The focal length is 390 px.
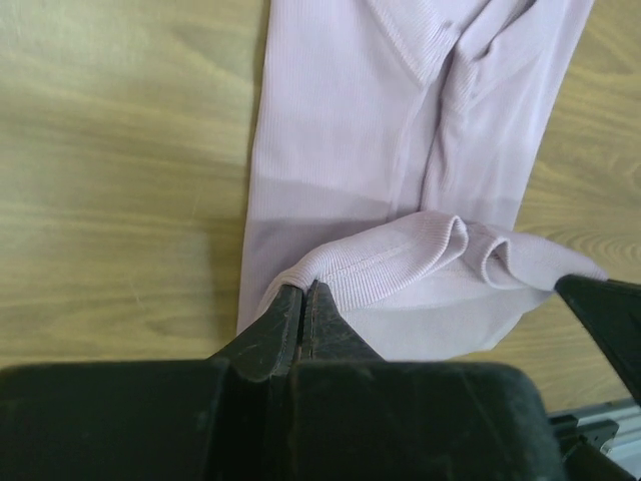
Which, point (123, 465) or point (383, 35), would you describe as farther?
point (383, 35)

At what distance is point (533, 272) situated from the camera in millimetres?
215

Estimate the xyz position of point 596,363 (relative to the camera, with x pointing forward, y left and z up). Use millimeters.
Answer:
(430, -303, -130)

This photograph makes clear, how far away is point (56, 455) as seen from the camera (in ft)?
0.096

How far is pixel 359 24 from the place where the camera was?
186 mm

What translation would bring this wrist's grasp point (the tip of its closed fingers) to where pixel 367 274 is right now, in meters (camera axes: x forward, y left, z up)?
(0.017, -0.024, 0.004)

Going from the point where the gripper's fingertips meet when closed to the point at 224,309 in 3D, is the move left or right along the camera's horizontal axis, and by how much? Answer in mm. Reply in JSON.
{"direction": "left", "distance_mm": 47}

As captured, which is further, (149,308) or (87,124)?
(149,308)

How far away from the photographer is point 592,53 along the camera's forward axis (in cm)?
26.7

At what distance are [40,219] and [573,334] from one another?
44.1 centimetres

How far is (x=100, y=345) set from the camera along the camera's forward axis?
7.46 inches

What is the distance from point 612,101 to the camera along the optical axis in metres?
0.293

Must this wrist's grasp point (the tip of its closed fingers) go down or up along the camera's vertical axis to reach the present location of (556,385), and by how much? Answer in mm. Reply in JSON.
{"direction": "down", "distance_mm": 129}

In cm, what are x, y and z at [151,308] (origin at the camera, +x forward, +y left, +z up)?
(19.4, 8.5, -3.1)

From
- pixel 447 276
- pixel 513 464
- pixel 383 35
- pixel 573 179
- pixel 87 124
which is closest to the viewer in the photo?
pixel 513 464

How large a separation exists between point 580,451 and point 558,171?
0.341 m

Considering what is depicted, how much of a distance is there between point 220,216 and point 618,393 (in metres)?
0.549

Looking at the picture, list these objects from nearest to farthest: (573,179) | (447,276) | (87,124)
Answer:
(87,124) < (447,276) < (573,179)

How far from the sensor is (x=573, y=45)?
242 millimetres

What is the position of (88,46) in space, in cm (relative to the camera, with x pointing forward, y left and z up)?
(14.9, 9.0, 7.7)

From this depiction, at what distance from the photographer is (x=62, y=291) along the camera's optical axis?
17.4cm

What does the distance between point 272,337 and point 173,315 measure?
0.129 metres

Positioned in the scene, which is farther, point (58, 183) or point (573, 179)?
point (573, 179)

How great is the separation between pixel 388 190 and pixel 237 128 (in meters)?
0.089

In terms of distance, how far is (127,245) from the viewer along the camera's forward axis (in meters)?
0.179

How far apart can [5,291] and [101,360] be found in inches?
2.16

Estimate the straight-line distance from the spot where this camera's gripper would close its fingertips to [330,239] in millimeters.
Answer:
69
